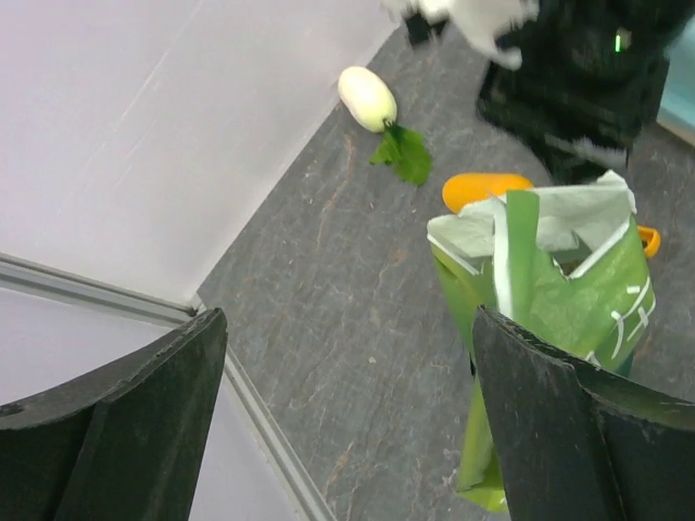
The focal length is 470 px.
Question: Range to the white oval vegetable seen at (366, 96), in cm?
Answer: 61.8 centimeters

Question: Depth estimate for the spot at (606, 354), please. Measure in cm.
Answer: 24.7 centimeters

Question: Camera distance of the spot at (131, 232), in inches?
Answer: 26.2 inches

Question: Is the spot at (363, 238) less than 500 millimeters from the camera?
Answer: Nope

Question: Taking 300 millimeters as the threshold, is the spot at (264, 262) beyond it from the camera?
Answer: Yep

